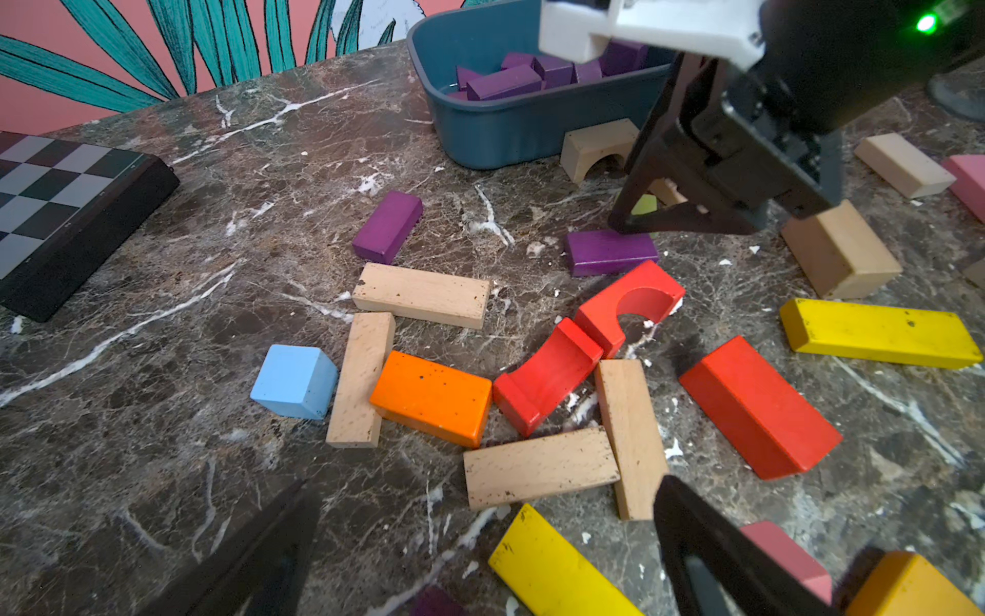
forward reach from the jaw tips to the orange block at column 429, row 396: 0.08 metres.
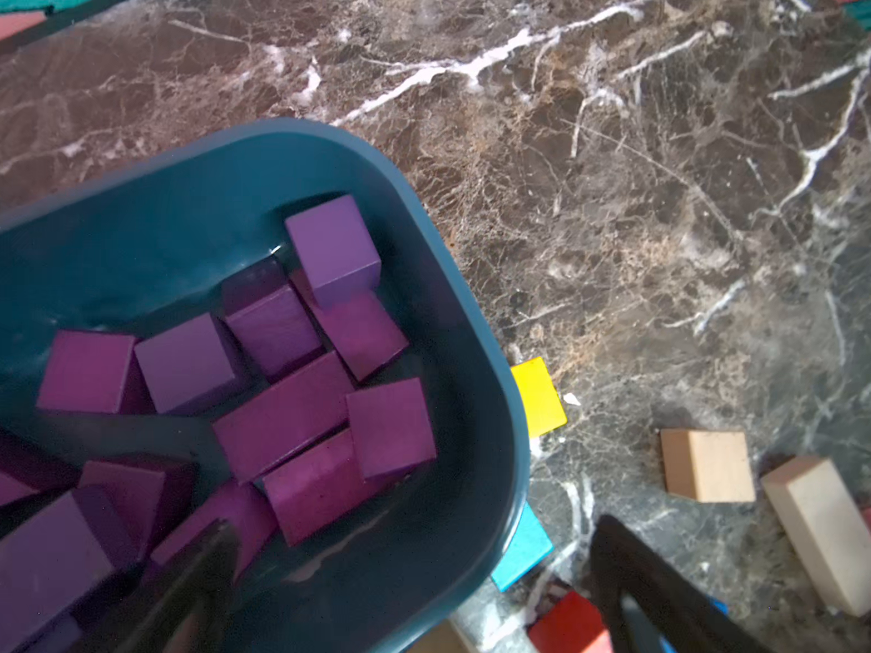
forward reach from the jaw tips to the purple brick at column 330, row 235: 0.09 metres.
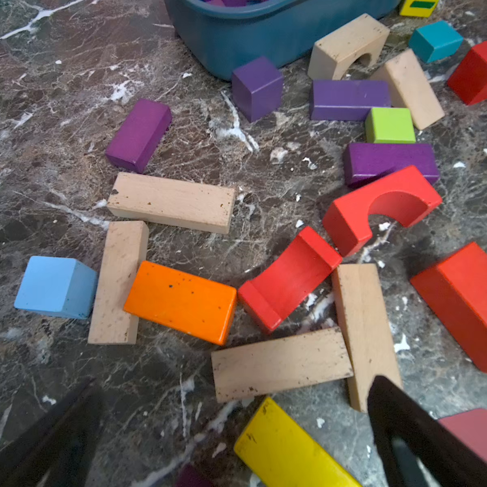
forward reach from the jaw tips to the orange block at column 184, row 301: 0.06 metres.
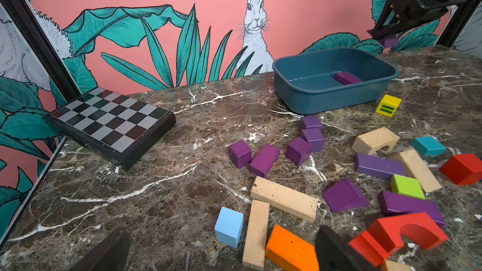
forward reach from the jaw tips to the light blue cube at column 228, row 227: 0.09 metres.
